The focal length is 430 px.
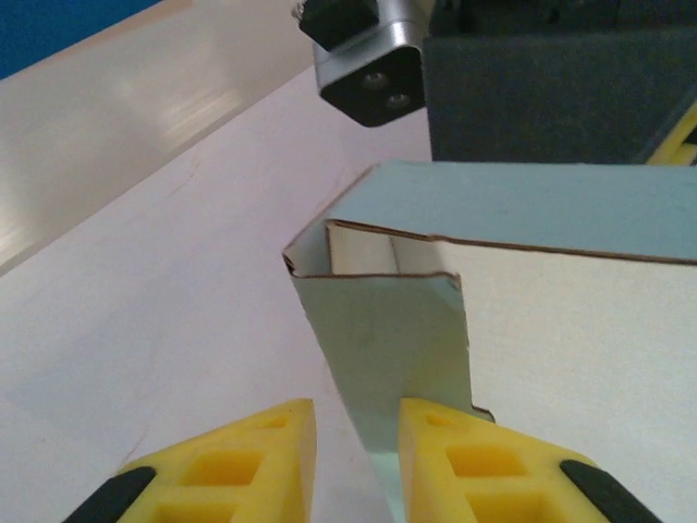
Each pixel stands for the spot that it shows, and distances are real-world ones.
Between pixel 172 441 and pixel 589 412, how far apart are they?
206 millimetres

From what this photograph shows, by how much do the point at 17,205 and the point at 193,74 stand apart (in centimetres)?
22.5

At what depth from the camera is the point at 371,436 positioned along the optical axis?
0.103 m

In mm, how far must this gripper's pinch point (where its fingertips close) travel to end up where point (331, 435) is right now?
111

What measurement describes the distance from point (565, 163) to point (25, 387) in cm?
33.6

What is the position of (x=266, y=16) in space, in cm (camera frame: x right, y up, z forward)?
(-10.1, 29.7, 51.7)

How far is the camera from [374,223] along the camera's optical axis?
0.072 meters

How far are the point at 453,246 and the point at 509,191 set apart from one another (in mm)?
17

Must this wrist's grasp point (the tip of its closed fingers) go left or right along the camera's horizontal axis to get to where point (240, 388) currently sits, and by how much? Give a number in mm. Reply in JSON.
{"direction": "left", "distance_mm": 60}

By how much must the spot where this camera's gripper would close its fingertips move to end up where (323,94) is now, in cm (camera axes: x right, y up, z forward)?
(-1.1, 9.9, 7.0)

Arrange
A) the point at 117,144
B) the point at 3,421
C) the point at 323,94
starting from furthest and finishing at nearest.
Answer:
the point at 117,144, the point at 3,421, the point at 323,94

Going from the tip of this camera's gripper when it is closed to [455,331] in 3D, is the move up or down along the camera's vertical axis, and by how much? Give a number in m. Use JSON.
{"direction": "up", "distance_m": 0.023}

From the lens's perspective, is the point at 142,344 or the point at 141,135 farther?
the point at 141,135

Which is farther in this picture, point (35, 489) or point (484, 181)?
point (35, 489)

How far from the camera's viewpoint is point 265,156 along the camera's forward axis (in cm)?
40.7

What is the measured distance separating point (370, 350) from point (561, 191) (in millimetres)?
44

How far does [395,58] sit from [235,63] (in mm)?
428

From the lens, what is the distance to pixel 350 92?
0.163m

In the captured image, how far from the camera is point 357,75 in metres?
0.155

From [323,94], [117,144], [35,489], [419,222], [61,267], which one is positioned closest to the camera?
[419,222]

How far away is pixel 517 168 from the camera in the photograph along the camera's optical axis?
7.8 cm

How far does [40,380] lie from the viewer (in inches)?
10.92

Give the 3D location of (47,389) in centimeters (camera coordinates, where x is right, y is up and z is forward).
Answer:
(-19.2, -8.2, 27.0)

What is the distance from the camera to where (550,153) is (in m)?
0.085

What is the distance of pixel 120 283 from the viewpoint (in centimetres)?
32.9

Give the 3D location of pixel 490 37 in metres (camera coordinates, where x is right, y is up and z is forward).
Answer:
(0.031, 0.048, 0.092)

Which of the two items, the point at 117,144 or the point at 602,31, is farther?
the point at 117,144
